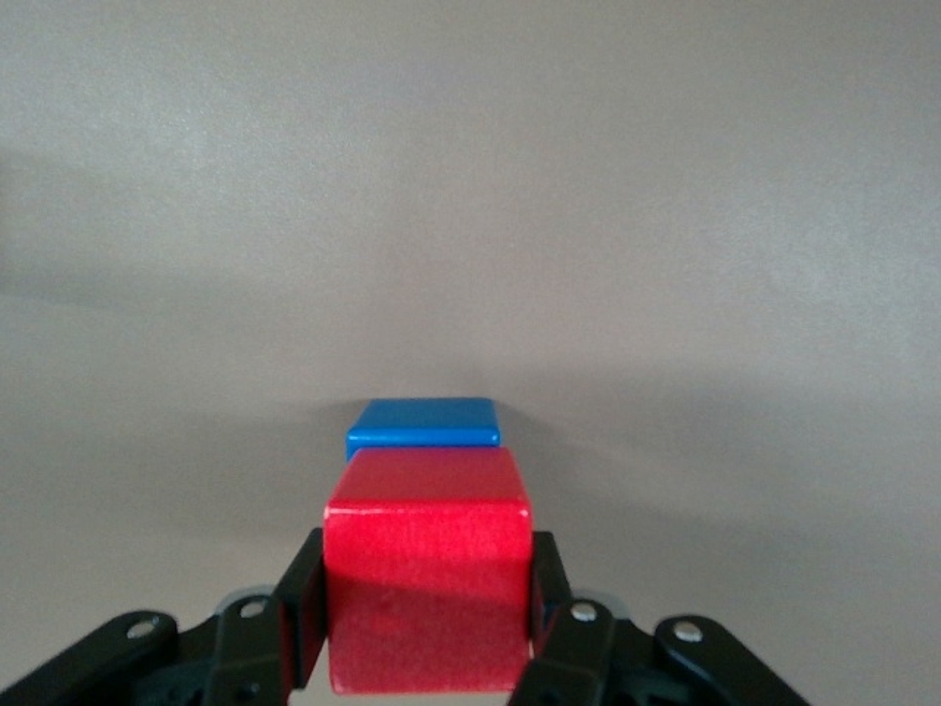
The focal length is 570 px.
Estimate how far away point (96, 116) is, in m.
0.21
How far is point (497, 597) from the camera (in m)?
0.14
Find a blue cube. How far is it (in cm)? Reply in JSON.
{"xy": [433, 419], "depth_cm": 19.7}
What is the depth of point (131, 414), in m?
0.23
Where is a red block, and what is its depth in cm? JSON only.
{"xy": [427, 525], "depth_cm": 13.6}
